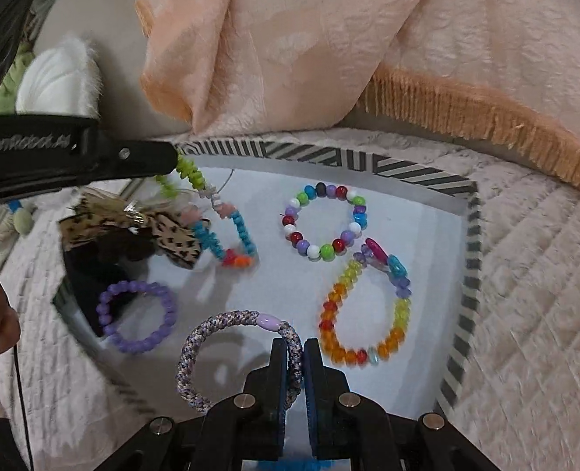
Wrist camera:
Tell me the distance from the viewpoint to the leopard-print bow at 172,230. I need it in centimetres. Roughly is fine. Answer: 22 cm
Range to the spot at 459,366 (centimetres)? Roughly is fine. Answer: 10 cm
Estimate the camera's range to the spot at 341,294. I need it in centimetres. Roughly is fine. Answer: 17 cm
